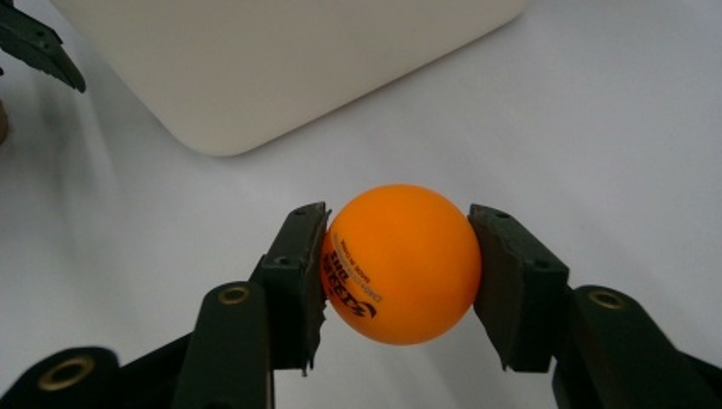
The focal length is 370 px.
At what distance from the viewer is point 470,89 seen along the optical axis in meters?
0.226

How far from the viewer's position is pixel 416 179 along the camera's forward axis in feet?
0.659

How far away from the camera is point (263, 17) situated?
146 mm

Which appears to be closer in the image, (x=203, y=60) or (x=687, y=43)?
(x=203, y=60)

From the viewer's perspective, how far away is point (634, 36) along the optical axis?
23.8 centimetres

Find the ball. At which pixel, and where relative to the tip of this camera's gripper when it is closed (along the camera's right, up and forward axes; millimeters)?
(401,261), offset (0, -5, -35)

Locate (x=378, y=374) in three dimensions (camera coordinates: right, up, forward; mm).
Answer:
(8, -73, 160)

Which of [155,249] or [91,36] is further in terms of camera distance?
[155,249]

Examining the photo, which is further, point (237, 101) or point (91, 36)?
point (237, 101)

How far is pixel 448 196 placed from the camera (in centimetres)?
19.5

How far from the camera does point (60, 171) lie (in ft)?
0.717

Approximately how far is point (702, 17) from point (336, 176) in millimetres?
261

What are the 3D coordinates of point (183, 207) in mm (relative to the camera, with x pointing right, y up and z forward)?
(-97, -2, 203)

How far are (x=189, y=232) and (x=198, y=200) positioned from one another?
1.9 centimetres

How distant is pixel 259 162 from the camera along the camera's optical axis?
212 millimetres

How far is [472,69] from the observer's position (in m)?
0.233

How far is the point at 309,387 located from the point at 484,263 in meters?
0.110

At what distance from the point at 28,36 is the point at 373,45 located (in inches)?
5.75
